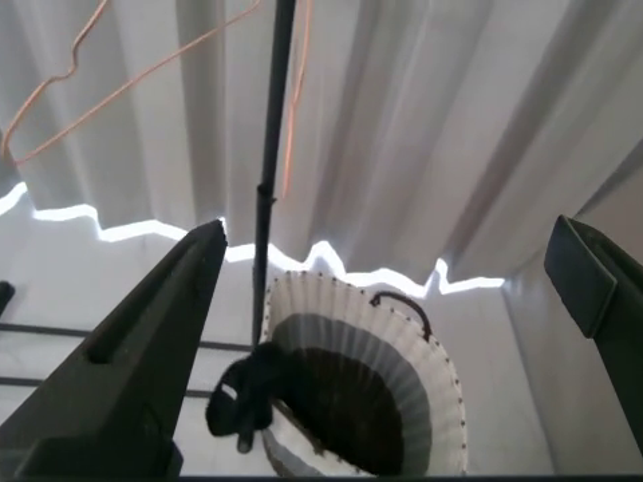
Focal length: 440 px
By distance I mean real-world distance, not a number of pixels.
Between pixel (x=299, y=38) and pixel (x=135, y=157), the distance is 575 mm.
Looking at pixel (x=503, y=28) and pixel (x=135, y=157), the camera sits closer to pixel (x=503, y=28).
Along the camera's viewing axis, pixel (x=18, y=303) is 1259 mm out.
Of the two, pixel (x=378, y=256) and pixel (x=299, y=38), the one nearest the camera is pixel (x=299, y=38).
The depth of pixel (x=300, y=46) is 942 mm.
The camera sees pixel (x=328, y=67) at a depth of 967 mm.
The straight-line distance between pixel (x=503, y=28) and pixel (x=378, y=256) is 751 mm.
